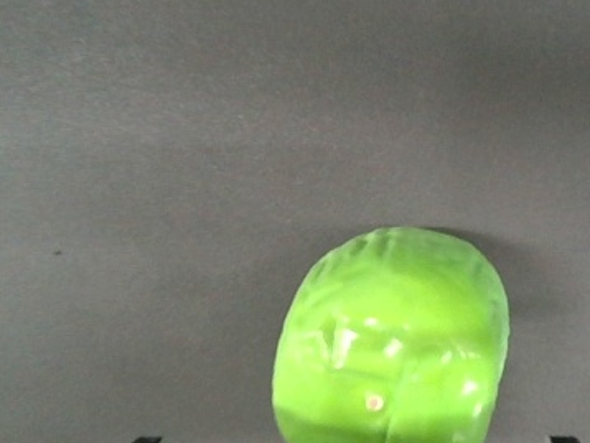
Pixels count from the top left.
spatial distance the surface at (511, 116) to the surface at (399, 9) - 5.0cm
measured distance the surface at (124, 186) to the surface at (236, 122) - 4.5cm
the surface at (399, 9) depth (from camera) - 20.1cm
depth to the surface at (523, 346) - 21.3cm
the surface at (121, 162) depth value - 22.5cm
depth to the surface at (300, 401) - 15.6cm
